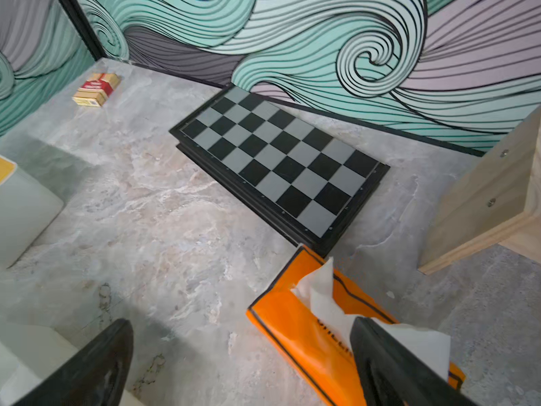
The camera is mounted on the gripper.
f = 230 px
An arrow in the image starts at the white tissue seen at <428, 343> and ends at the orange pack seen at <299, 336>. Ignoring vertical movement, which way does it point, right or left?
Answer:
left
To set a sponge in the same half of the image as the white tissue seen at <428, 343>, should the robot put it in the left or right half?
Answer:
right
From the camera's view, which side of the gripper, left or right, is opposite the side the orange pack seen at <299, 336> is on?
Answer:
left
